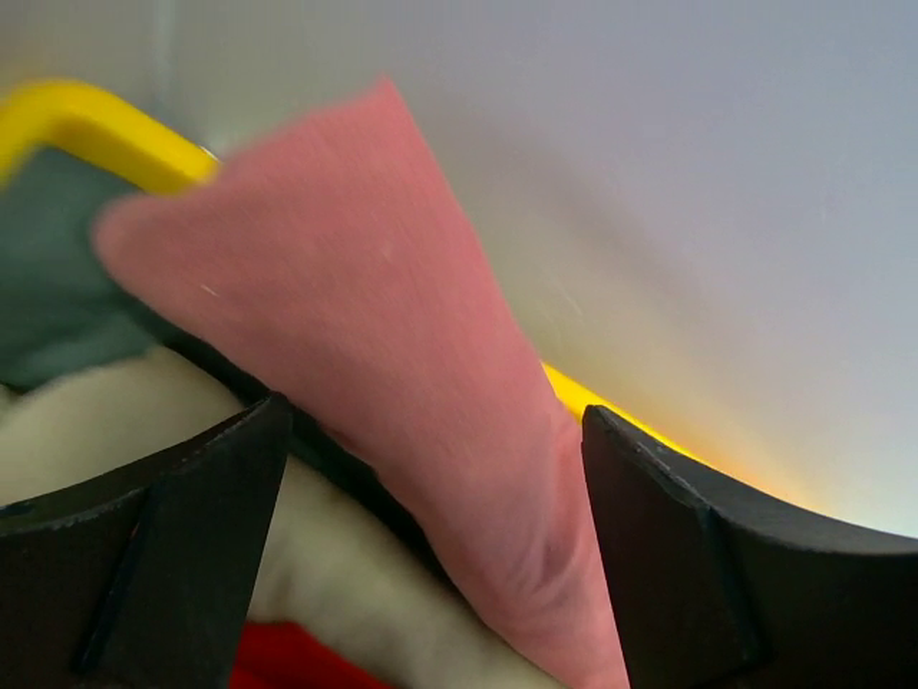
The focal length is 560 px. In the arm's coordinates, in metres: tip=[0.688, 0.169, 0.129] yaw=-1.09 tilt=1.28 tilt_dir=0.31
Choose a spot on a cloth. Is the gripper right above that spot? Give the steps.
Cloth: pixel (326, 261)
Where the gripper would land: (434, 414)
Gap right in the picture ~ -0.036 m
Gap up in the picture ~ 0.031 m
Picture right, in the arm's axes = (cos(yaw), sin(yaw)) = (cos(-1.09), sin(-1.09)) = (0.462, -0.887)
Picture up, in the arm's axes = (-sin(yaw), cos(yaw)) = (0.887, 0.462)
Move = gap right * picture right + gap up * picture up = -0.036 * (0.462, -0.887) + 0.031 * (0.887, 0.462) = (0.011, 0.046) m
New position = tip + move = (0.688, 0.169) + (0.011, 0.046) = (0.699, 0.215) m
Length of the move = sqrt(0.011**2 + 0.046**2) = 0.047 m
Lined up (within 0.02 m)? 0.047 >= 0.02, so no
